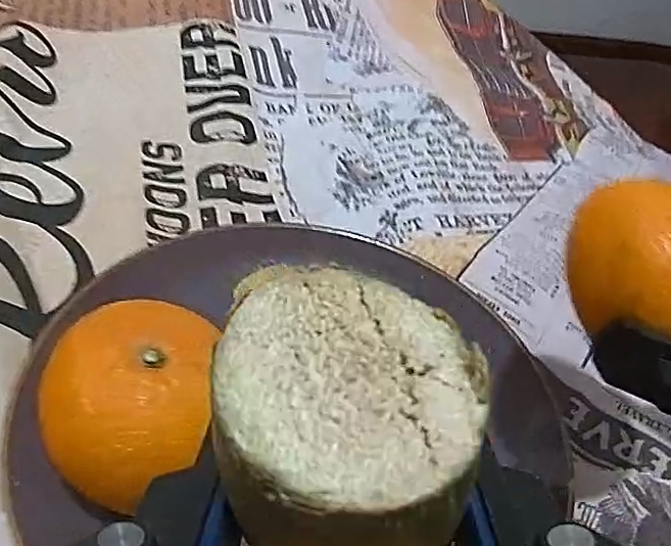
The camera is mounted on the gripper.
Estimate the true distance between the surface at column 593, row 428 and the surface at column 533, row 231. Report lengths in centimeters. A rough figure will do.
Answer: 12 cm
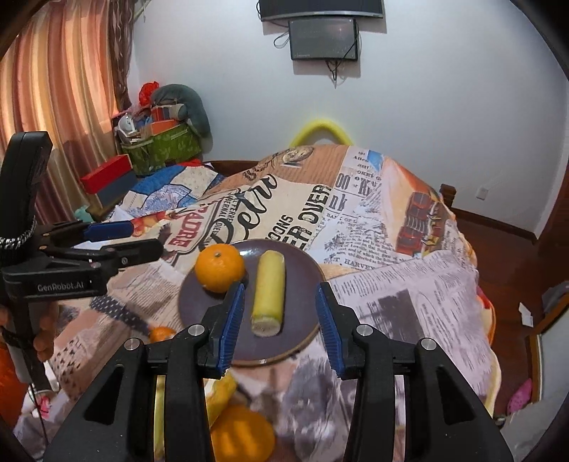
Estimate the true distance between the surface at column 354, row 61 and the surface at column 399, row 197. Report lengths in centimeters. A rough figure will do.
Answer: 105 cm
